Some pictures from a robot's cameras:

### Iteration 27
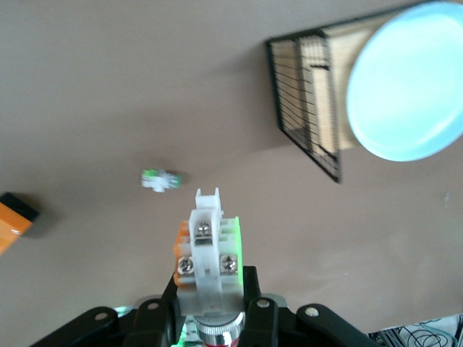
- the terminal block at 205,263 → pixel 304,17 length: 18.5 in
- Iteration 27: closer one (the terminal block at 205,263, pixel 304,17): the terminal block at 205,263

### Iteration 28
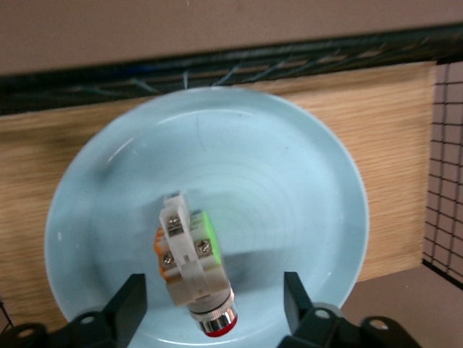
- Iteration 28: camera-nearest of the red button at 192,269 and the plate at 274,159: the red button

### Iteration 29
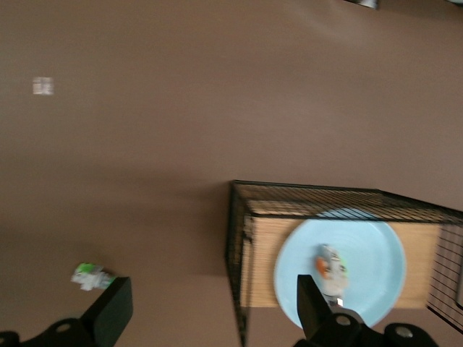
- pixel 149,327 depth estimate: 21.8 in
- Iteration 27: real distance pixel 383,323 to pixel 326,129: 28.7 in
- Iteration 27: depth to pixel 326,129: 14.4 in
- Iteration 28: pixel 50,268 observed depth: 5.8 in
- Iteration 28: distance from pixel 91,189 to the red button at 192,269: 2.7 in
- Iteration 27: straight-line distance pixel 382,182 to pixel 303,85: 14.5 in
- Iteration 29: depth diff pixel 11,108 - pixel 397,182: -3.5 in
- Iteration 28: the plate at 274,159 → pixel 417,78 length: 4.5 in
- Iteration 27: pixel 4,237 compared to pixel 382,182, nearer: pixel 4,237
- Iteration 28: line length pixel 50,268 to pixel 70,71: 4.3 in
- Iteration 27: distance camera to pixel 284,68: 17.0 in
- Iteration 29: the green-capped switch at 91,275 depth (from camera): 19.4 in
